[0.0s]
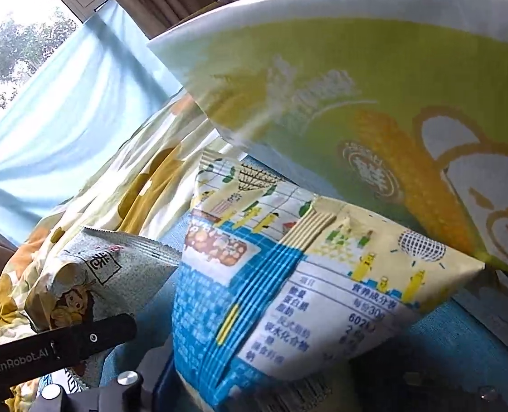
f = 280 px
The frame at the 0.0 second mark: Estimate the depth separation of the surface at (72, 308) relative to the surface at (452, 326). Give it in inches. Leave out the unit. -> 1.3
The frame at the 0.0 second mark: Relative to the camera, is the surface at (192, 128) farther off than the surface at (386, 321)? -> Yes
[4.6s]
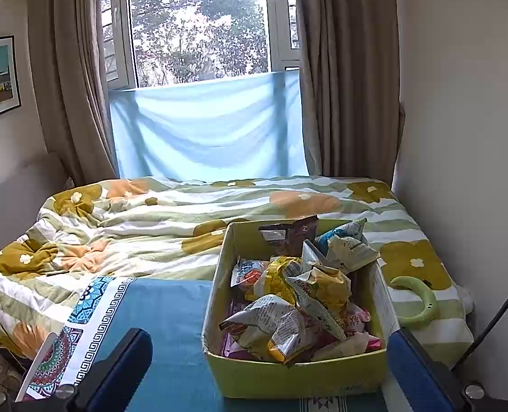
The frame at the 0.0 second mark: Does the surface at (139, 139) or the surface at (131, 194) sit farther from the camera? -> surface at (139, 139)
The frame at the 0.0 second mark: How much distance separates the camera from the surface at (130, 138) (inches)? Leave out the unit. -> 44.3
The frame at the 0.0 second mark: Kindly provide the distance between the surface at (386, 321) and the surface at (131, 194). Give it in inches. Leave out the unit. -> 31.7
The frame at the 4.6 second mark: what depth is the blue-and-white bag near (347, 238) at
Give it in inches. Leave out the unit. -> 17.6
